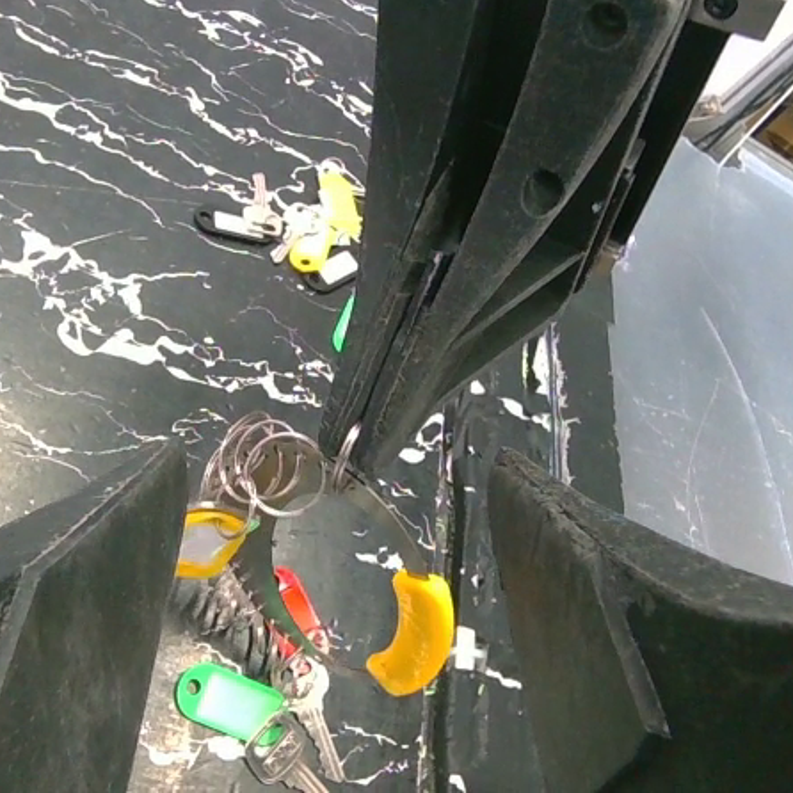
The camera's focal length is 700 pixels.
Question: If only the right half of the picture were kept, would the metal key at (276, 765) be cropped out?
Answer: yes

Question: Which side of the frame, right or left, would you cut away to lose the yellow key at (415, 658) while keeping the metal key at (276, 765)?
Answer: right

